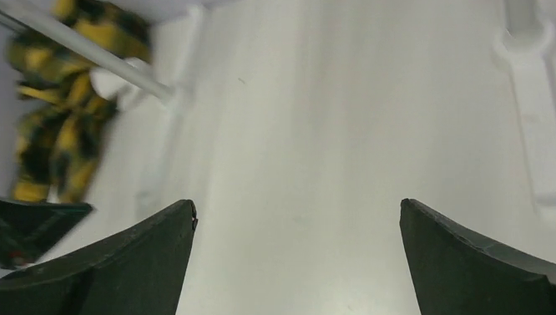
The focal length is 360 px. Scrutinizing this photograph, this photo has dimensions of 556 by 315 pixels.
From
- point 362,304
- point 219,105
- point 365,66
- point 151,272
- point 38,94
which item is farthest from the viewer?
point 38,94

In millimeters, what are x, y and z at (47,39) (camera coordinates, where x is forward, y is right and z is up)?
(738, -452, 231)

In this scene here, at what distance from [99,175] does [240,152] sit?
13.16 inches

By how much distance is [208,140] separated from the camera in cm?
57.8

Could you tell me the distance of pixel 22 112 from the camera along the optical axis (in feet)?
2.676

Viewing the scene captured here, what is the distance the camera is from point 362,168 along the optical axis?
0.425 m

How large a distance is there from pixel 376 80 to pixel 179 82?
344 mm

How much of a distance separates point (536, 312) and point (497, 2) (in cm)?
44.7

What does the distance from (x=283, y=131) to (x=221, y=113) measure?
12.8 centimetres

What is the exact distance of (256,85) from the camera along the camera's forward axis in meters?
0.560

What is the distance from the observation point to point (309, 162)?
46.7cm

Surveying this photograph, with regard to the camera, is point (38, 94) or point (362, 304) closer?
point (362, 304)

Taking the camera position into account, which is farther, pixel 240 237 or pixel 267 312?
pixel 240 237

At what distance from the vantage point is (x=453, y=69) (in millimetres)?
402

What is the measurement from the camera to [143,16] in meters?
0.749

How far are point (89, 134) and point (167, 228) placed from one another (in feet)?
2.177

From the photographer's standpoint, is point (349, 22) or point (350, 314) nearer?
point (350, 314)

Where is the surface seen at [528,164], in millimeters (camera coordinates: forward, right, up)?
(321, 234, -6)

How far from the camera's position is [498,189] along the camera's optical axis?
1.119ft

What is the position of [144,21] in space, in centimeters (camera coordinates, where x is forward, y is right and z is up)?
(76.1, -27.2, 27.9)

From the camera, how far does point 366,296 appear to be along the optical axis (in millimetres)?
377

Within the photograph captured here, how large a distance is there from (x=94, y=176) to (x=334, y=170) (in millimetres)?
499

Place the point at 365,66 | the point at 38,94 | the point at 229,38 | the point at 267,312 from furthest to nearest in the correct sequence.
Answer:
the point at 38,94 > the point at 229,38 > the point at 365,66 > the point at 267,312
